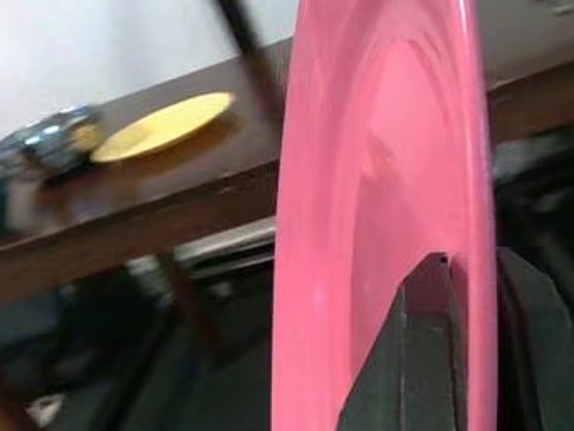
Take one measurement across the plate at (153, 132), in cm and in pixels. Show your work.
True size ≈ 21.4 cm
Edge pixels: (95, 162), (231, 94)
Size in pixels = √((231 − 95)² + (162 − 94)²) = 152 px
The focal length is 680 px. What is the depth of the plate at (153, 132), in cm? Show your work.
Distance = focal length × true size ÷ size in pixels = 680 × 21.4 ÷ 152 = 95.7 cm
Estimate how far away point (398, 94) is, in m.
0.159
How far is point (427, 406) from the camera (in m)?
0.072
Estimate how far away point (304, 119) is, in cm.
21.1
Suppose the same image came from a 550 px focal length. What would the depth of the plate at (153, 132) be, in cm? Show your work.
Distance = focal length × true size ÷ size in pixels = 550 × 21.4 ÷ 152 = 77.4 cm
